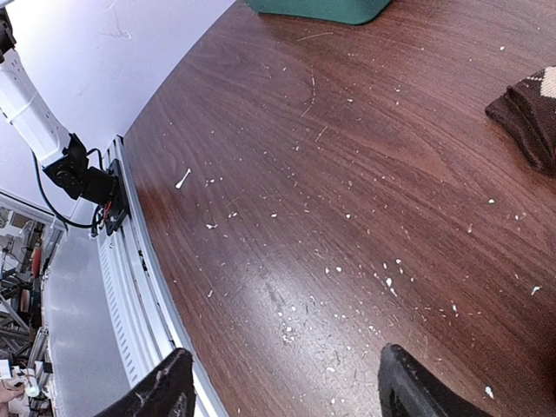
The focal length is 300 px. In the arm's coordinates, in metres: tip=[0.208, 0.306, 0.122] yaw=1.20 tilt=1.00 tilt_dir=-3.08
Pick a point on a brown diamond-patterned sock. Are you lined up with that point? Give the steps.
Brown diamond-patterned sock: at (526, 110)
Going straight down, the gripper lands at: (378, 349)
Error right in the picture ~ 0.144 m
Error up in the picture ~ 0.133 m
Picture right, in the arm's axes = (cos(yaw), sin(yaw)) = (cos(1.20), sin(1.20)) = (0.362, 0.932)
Picture up, in the arm's axes = (-sin(yaw), cos(yaw)) = (-0.932, 0.362)
Move = error right * picture right + error up * picture up = 0.144 * (0.362, 0.932) + 0.133 * (-0.932, 0.362) = (-0.072, 0.182) m
Goal = tip + move = (0.208, 0.306) + (-0.072, 0.182) = (0.136, 0.488) m
Distance to move = sqrt((-0.072)**2 + 0.182**2) = 0.196 m
Lined up (within 0.02 m)? 0.196 >= 0.02, so no
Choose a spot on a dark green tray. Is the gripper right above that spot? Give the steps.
Dark green tray: at (354, 12)
Going straight down, the gripper lands at: (378, 349)
Error right in the picture ~ 0.046 m (measured in the arm's xy plane; from this camera angle, the point appears left of the landing spot)
Error up in the picture ~ 0.331 m
Picture right, in the arm's axes = (cos(yaw), sin(yaw)) = (cos(1.20), sin(1.20)) = (0.362, 0.932)
Picture up, in the arm's axes = (-sin(yaw), cos(yaw)) = (-0.932, 0.362)
Move = error right * picture right + error up * picture up = 0.046 * (0.362, 0.932) + 0.331 * (-0.932, 0.362) = (-0.292, 0.163) m
Goal = tip + move = (0.208, 0.306) + (-0.292, 0.163) = (-0.084, 0.469) m
Distance to move = sqrt((-0.292)**2 + 0.163**2) = 0.334 m
Lined up (within 0.02 m)? 0.334 >= 0.02, so no
